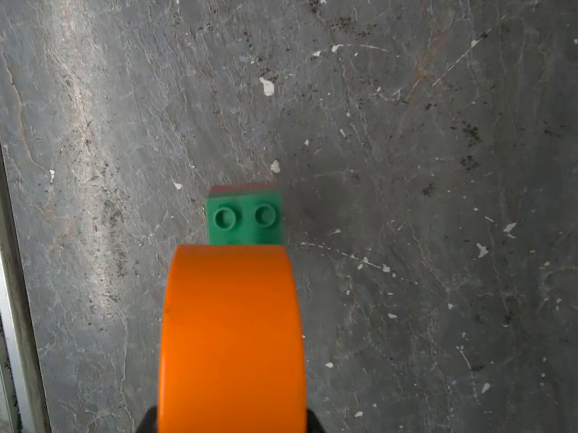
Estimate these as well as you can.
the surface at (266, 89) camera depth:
25.2 centimeters
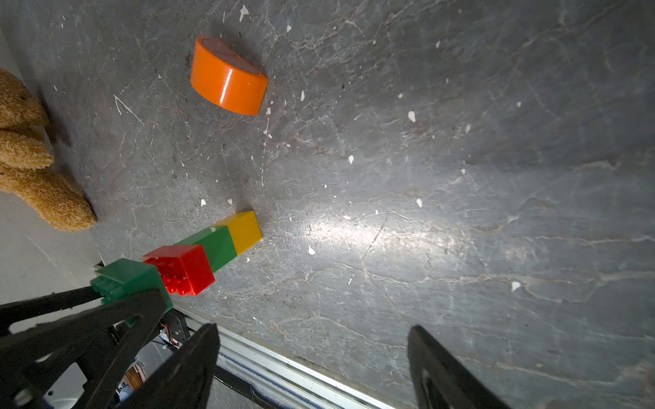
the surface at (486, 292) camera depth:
16.5 centimeters
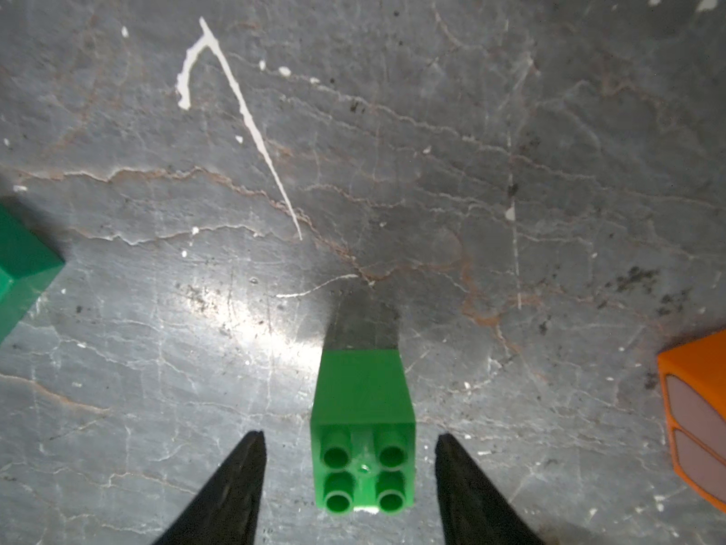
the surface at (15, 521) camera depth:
14.9 centimeters
